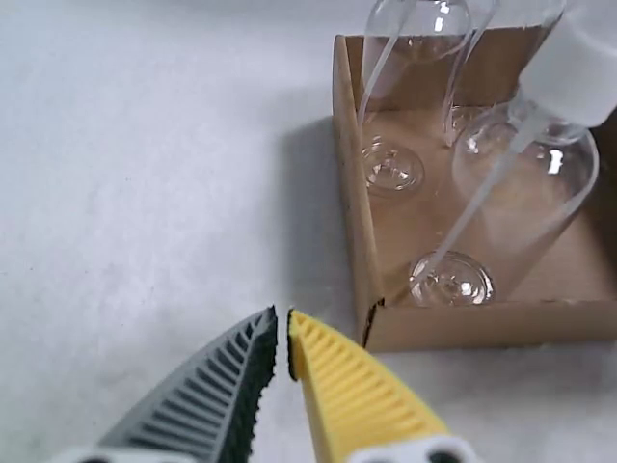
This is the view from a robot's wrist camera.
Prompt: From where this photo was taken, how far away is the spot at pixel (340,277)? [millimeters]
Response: About 266 millimeters

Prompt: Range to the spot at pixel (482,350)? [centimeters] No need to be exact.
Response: About 26 centimeters

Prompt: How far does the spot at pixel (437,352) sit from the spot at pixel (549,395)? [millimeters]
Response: About 62 millimeters

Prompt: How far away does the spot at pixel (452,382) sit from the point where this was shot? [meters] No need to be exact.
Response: About 0.25 meters

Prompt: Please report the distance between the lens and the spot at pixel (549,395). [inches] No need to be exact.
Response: About 9 inches

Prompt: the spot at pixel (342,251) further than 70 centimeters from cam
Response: Nope

